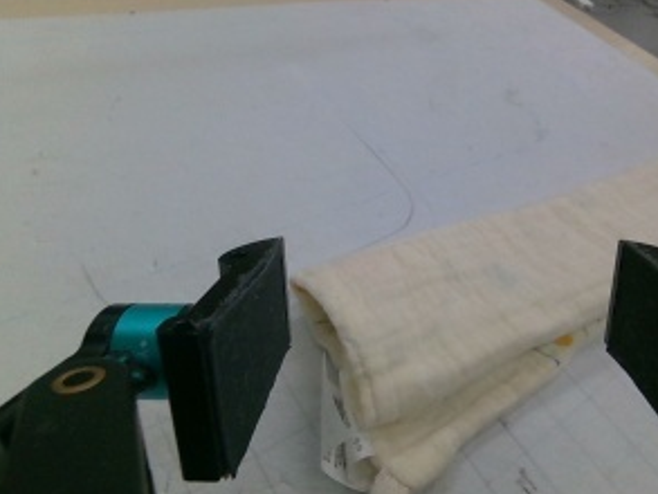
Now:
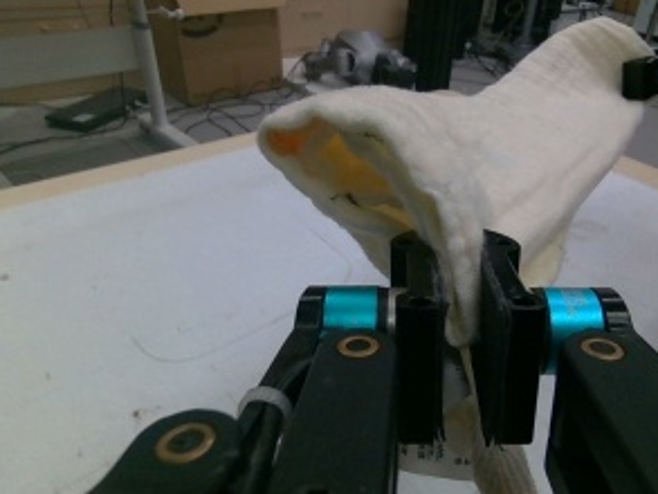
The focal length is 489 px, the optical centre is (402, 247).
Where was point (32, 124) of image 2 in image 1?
out of view
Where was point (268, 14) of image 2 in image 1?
out of view
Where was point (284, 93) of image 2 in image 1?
out of view
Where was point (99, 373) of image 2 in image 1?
[22, 321]
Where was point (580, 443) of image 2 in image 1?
on the gripper
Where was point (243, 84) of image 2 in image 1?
out of view
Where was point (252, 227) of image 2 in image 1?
[278, 119]
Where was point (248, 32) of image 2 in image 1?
out of view
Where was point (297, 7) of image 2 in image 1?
out of view
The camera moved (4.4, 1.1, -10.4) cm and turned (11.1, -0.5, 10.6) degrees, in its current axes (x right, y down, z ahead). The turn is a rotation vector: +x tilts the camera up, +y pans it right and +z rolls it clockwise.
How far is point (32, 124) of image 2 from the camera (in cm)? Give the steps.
Match in image 1: out of view, so can't triangulate
Estimated depth ≈ 199.9 cm
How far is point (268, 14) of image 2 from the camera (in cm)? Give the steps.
Match in image 1: out of view, so can't triangulate
Estimated depth ≈ 235.8 cm
